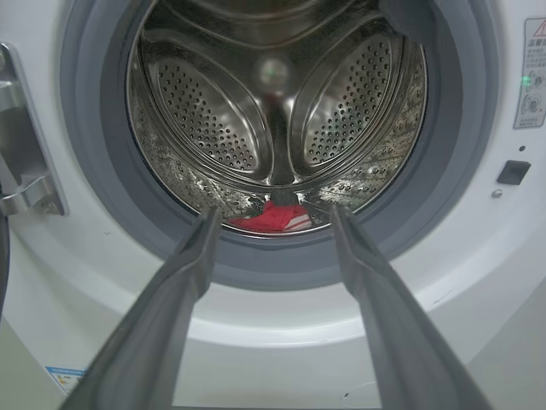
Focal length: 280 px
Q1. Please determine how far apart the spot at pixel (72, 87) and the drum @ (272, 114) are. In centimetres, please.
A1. 41.9 cm

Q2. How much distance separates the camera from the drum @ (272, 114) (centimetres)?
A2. 58.2 cm

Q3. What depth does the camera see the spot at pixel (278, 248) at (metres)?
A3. 0.357 m

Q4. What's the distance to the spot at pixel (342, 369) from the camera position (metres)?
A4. 0.394 m

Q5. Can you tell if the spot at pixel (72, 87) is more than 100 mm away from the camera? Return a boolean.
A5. true

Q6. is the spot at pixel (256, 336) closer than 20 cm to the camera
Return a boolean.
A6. false

